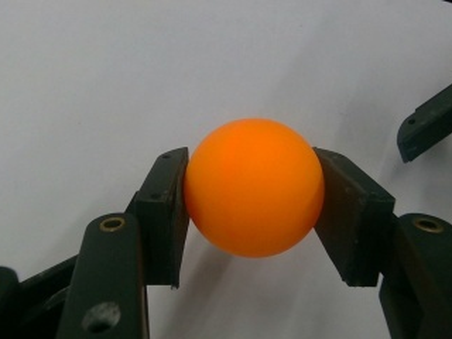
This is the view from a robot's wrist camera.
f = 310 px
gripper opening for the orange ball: 3.9 cm
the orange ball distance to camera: 8.0 cm
